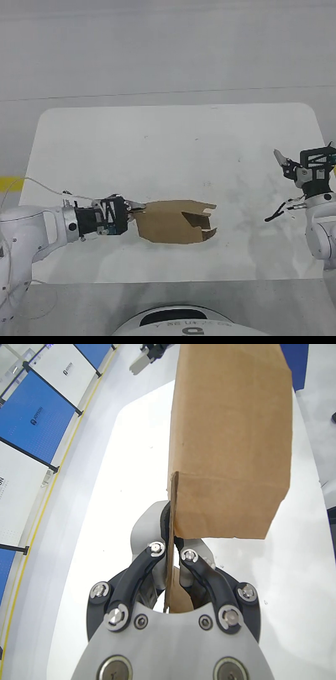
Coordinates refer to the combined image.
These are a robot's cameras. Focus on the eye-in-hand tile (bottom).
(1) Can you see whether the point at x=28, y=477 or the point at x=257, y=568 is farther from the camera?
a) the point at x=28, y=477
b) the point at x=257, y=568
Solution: a)
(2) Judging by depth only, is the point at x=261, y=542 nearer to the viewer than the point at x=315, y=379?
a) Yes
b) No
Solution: a)
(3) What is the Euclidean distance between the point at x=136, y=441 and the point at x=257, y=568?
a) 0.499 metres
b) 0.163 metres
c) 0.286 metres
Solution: a)
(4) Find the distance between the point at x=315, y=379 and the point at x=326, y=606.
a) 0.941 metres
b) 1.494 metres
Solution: b)
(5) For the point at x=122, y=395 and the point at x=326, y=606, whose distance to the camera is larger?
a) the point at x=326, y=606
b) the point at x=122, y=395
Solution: b)
